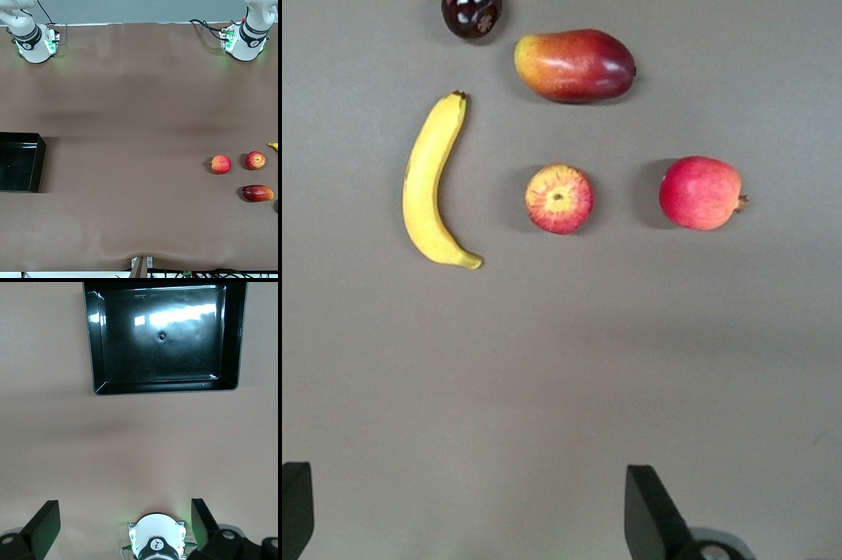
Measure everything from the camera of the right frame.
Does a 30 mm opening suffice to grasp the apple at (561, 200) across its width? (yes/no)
no
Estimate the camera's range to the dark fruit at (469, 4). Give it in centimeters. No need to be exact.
approx. 52 cm
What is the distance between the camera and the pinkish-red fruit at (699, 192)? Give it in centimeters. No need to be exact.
approx. 52 cm
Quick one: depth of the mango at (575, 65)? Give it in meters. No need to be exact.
approx. 0.51 m
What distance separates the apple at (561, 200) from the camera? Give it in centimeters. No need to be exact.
approx. 54 cm
